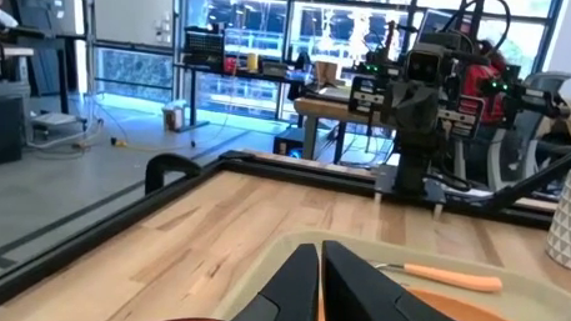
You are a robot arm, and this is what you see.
Can you tell me which is farther away, the spot at [326, 287] or the spot at [133, 80]?
a: the spot at [133, 80]
b: the spot at [326, 287]
a
Which is nearer to the camera, would you say: the spot at [213, 252] or the spot at [21, 245]?
a: the spot at [213, 252]
b: the spot at [21, 245]
a
Would you say the spot at [525, 21] sits under 2 m away from the camera?
a: No
b: Yes
a
